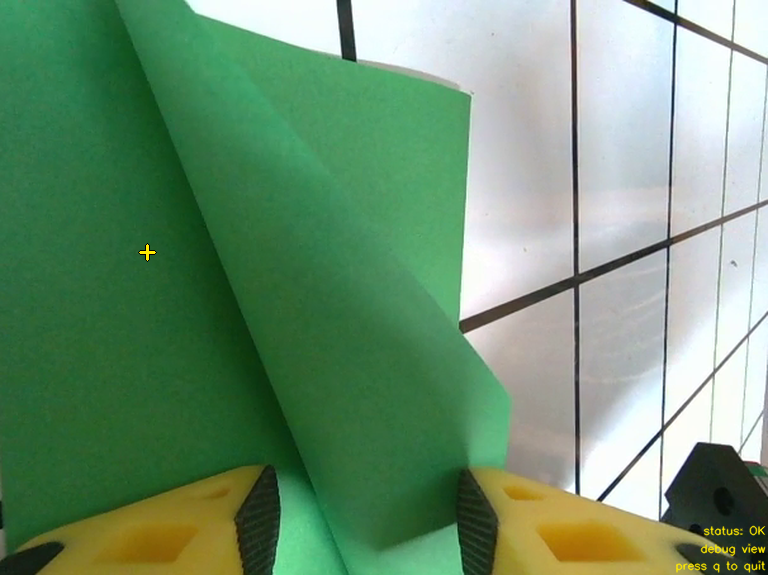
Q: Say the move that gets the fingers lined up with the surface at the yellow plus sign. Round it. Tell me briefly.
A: 1 inch left and 2 inches up, then it's aligned.
